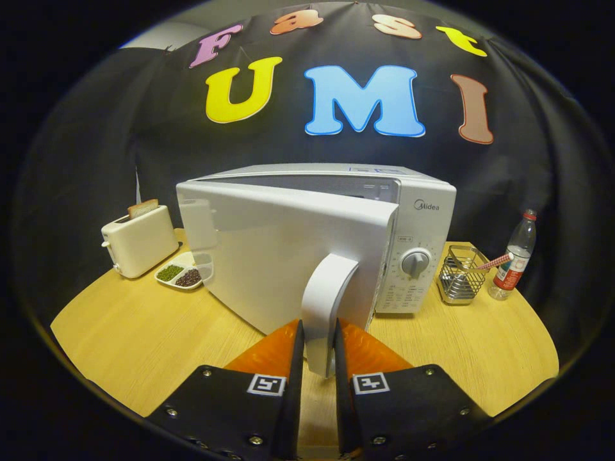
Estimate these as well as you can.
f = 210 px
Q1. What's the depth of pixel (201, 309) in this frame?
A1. around 329 millimetres

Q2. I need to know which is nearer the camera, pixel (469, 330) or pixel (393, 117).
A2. pixel (469, 330)

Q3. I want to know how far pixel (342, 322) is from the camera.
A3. around 126 millimetres

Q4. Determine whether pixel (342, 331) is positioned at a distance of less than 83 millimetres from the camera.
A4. no

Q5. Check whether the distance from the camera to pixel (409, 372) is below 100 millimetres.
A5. yes

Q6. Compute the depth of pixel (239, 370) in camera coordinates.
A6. around 73 millimetres

